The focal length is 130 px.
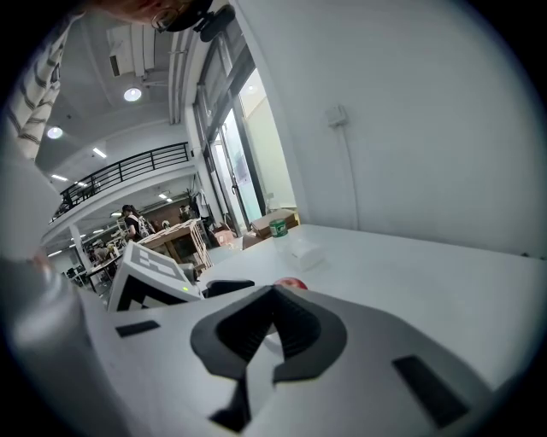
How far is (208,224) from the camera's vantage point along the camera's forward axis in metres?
3.534

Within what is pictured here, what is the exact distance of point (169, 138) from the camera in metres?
3.331

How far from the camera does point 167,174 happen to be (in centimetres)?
345.2

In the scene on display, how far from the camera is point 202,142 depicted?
3.082 meters

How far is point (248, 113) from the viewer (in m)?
1.374

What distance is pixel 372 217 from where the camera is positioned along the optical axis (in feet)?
1.584

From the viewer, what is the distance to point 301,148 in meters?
0.650

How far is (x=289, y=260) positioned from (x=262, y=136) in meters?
1.449

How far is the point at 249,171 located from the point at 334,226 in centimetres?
136.5

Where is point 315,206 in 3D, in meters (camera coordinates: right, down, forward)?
(0.239, -0.077, 0.722)

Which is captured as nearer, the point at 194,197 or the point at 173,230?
the point at 173,230

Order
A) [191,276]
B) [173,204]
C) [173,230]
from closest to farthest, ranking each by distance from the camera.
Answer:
[191,276] → [173,230] → [173,204]

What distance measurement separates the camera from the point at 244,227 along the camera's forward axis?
311.5cm

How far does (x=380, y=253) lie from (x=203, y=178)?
4120 millimetres

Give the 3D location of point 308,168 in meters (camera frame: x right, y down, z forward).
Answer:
(0.189, -0.283, 0.664)

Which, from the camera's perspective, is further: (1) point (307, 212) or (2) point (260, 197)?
(2) point (260, 197)

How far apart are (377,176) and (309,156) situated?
347mm

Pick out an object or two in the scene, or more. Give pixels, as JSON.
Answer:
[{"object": "apple", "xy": [292, 282]}]
